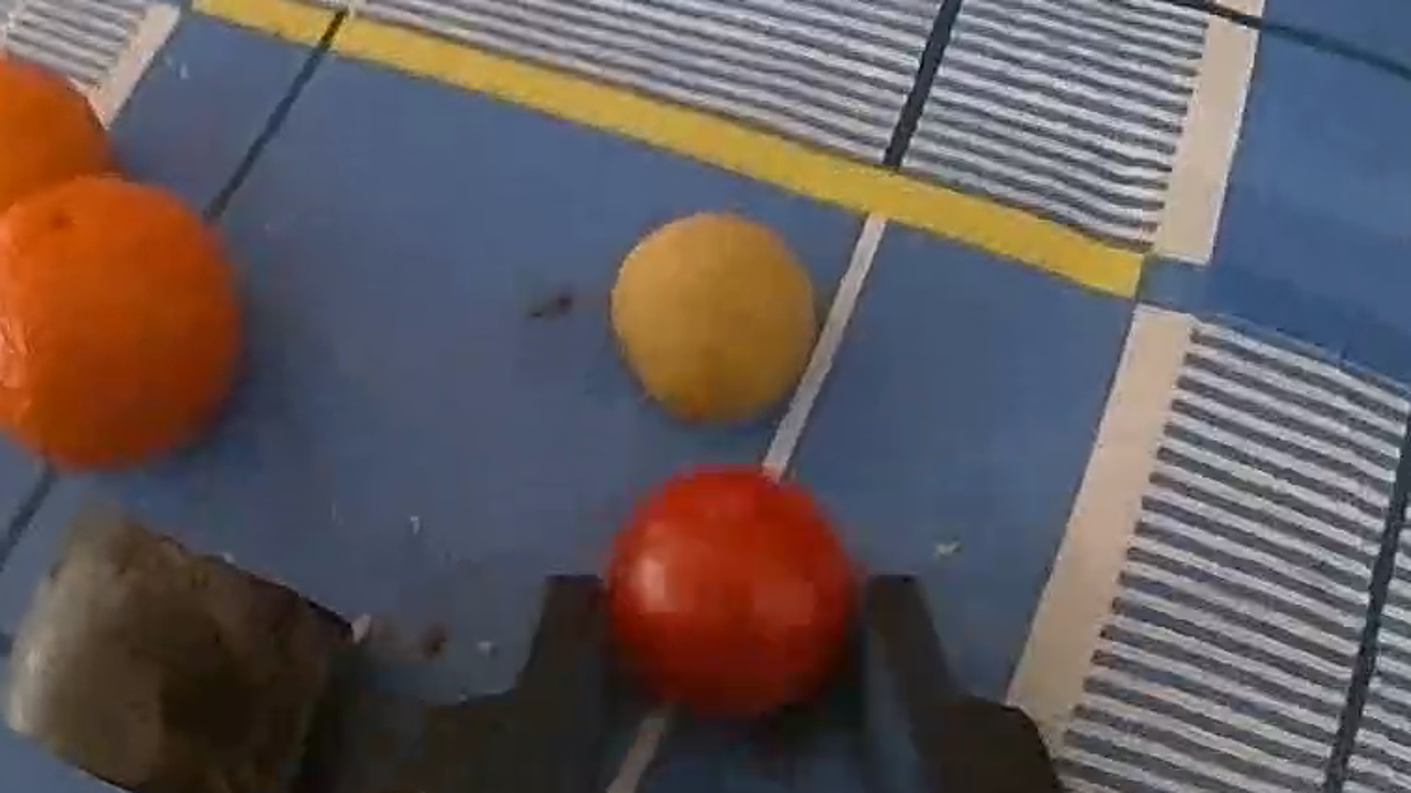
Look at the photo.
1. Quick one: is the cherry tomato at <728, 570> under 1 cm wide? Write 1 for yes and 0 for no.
0
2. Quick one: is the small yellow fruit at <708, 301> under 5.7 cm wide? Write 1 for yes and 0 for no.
1
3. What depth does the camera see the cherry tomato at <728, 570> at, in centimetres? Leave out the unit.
11.1
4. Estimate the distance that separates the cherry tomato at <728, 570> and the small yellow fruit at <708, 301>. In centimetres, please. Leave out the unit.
3.3
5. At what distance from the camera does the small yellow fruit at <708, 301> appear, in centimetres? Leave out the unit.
13.1
